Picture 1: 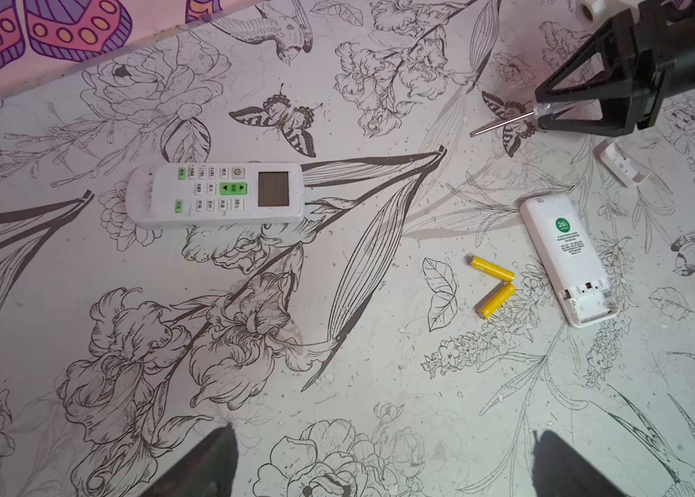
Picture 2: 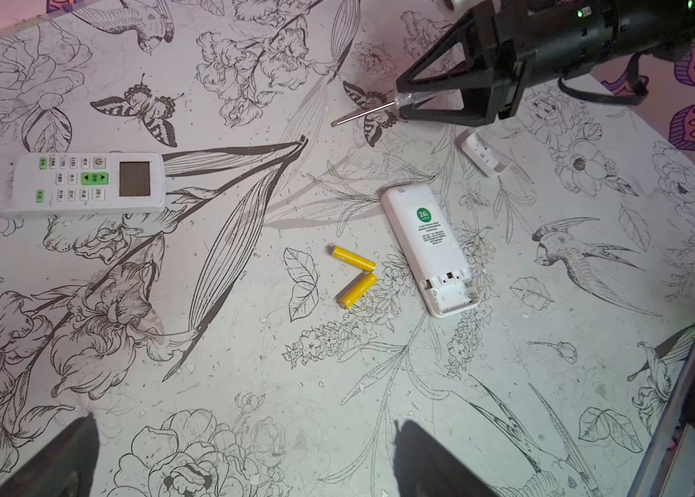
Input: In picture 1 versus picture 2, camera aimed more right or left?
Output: Left
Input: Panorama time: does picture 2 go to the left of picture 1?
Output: No
